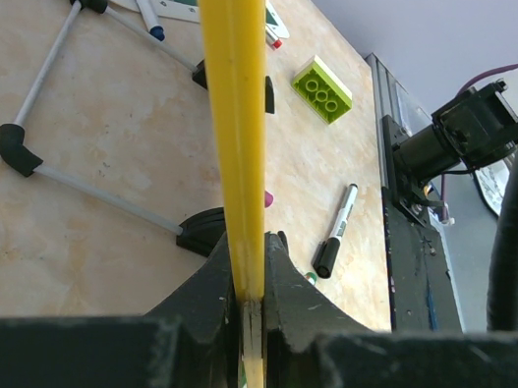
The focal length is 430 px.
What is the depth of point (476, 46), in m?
0.76
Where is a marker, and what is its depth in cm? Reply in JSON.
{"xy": [152, 27], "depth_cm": 31.2}
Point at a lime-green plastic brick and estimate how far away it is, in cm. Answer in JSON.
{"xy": [320, 86], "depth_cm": 46.7}
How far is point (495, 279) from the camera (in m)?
0.09
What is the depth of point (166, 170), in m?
0.26
